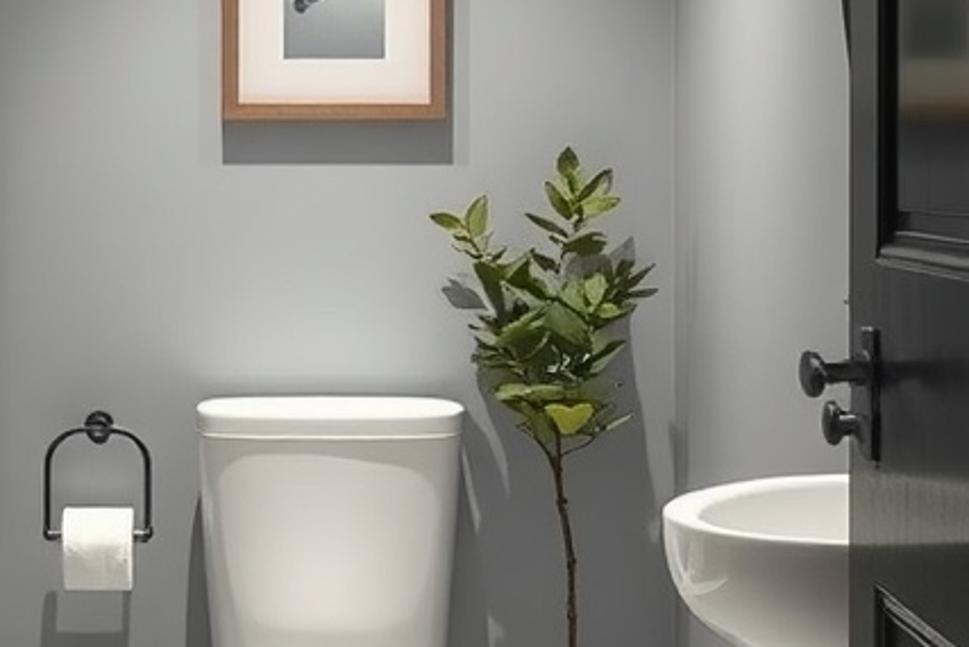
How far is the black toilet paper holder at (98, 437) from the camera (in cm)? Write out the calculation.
Edge pixels: (105, 411), (47, 542)
Real size ~ 22.3 cm
Apparent size = sqrt((105 - 47)**2 + (542 - 411)**2) = 143 px
Focal length ~ 2160 px
Distance = focal length * real size / apparent size = 2160 * 22.3 / 143 = 336.8 cm
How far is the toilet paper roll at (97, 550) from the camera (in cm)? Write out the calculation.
Edge pixels: (97, 507), (97, 592)
Real size ~ 12.6 cm
Apparent size = 592 - 507 = 85 px
Distance = focal length * real size / apparent size = 2160 * 12.6 / 85 = 320.2 cm
